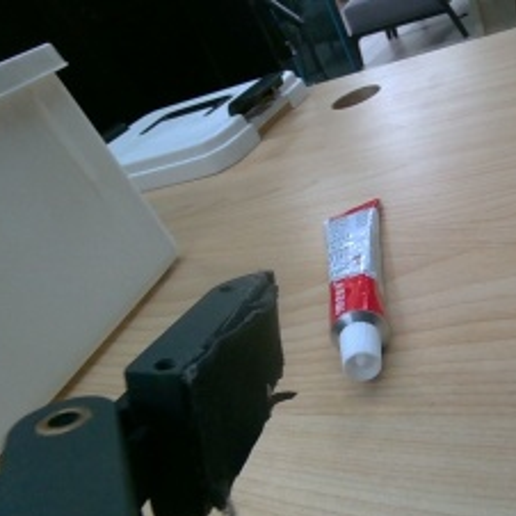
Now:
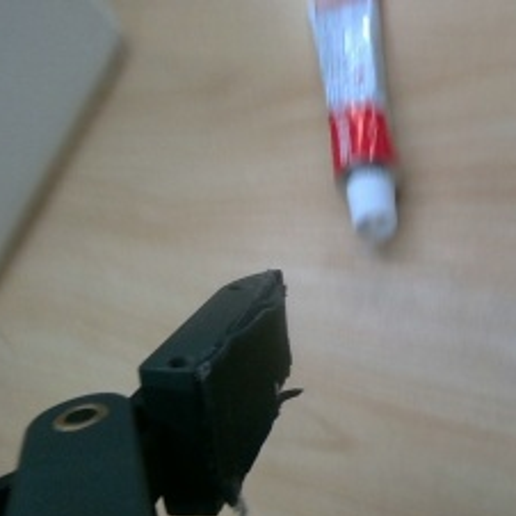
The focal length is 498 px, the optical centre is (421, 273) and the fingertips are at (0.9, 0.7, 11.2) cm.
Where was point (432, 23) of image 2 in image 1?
[421, 227]
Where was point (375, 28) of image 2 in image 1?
[375, 230]
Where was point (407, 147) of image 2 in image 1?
[395, 313]
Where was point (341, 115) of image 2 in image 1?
[339, 285]
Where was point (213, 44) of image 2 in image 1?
[247, 256]
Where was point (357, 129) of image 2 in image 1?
[351, 292]
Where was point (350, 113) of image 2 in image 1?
[347, 282]
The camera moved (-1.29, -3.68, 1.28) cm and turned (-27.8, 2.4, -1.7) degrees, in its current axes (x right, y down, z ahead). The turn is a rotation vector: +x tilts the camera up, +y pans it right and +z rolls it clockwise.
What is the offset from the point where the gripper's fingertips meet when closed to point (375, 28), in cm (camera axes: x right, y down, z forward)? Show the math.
Same point in image 1: (375, 230)
Lens distortion: small
Corrected for the turn = (375, 230) rotated by (27.8, -2.4, 1.7) degrees = (349, -50)
Shift in y = -50 − 28 = -78 px
Pixels from centre = -50 − 273 = -323 px
Depth = (focal length × move down − pixels from centre × move ahead) ÷ shift = (498 × (-3.68) − (-323) × 1.28) ÷ (-78) = (-1832.64 − (-413.44)) ÷ (-78) = -1419.2 ÷ (-78) = 18.2 cm
Right of the camera = (x − centre x) × depth ÷ focal length = (375 − 421) × 18.2 ÷ 498 = -1.7 cm
Down from the camera = (y − centre y) × depth ÷ focal length = (28 − 273) × 18.2 ÷ 498 = -9.0 cm
From the fingertips = (right, down, depth) − fingertips = (-1.7, -9.0, 18.2) − (0.9, 0.7, 11.2) = (-2.6, -9.7, 7.0) cm
Would the fingertips close on that exact spot? no
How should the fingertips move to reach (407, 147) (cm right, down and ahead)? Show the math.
Same point in image 1: (395, 313)
Lens distortion: small
Corrected for the turn = (395, 313) rotated by (27.8, -2.4, 1.7) degrees = (373, 58)
Shift in y = 58 − 147 = -89 px
Pixels from centre = 58 − 273 = -215 px
Depth = (focal length × move down − pixels from centre × move ahead) ÷ shift = (498 × (-3.68) − (-215) × 1.28) ÷ (-89) = (-1832.64 − (-275.2)) ÷ (-89) = -1557.44 ÷ (-89) = 17.5 cm
Right of the camera = (x − centre x) × depth ÷ focal length = (407 − 421) × 17.5 ÷ 498 = -0.5 cm
Down from the camera = (y − centre y) × depth ÷ focal length = (147 − 273) × 17.5 ÷ 498 = -4.4 cm
From the fingertips = (right, down, depth) − fingertips = (-0.5, -4.4, 17.5) − (0.9, 0.7, 11.2) = (-1.4, -5.1, 6.3) cm
Would the fingertips close on that exact spot? no
